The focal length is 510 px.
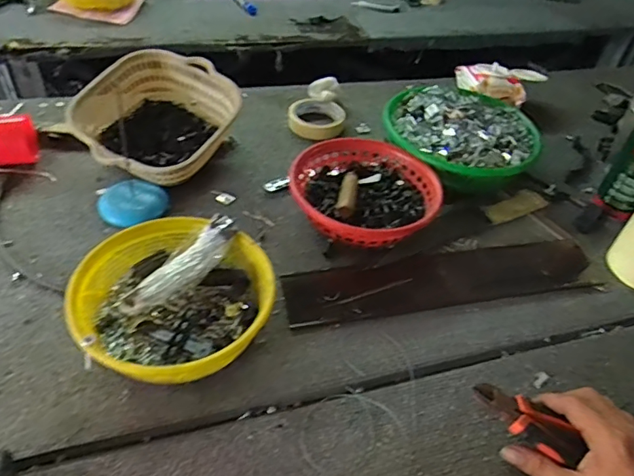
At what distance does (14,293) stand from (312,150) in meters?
0.396

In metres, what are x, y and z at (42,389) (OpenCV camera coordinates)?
(-0.263, 0.145, 0.488)

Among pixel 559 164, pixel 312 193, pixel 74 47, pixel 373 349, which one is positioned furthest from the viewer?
pixel 74 47

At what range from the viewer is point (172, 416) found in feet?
1.558

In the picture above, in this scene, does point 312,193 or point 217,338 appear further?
point 312,193

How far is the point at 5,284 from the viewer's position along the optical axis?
22.32 inches

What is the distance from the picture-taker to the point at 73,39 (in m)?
1.356

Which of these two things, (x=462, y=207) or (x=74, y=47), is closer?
(x=462, y=207)

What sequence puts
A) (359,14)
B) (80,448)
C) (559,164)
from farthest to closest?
1. (359,14)
2. (559,164)
3. (80,448)

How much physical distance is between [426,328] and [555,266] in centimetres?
22.0

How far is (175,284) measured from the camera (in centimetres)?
53.4

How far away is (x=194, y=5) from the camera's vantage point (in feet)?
5.101

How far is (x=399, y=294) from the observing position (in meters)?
0.619

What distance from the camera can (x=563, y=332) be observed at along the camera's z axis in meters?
0.599

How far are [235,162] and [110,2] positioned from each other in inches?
37.79

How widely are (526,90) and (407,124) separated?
0.328 metres

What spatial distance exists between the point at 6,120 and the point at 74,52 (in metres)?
0.724

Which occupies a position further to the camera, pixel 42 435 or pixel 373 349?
pixel 373 349

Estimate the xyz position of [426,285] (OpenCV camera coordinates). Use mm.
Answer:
(134, 58, 628)

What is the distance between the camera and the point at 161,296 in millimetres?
531

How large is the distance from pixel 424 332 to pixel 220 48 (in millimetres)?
1091

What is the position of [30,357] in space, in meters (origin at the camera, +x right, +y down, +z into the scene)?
(-0.287, 0.119, 0.511)

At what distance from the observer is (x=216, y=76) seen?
29.34 inches
